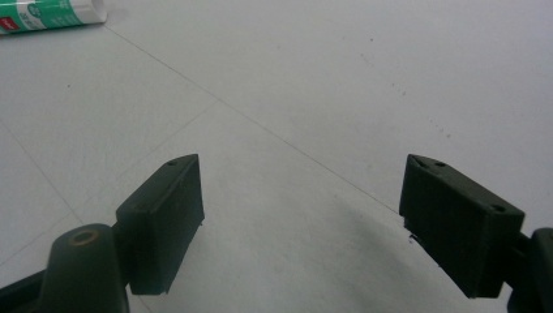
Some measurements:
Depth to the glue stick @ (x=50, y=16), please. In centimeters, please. 20.5 cm
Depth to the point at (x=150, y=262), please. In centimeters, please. 6.6 cm
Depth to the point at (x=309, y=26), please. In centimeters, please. 20.9 cm
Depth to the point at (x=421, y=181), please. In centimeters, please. 8.5 cm
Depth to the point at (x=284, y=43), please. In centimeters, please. 19.9 cm
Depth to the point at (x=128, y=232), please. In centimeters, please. 6.4 cm
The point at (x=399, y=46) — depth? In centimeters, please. 19.3 cm
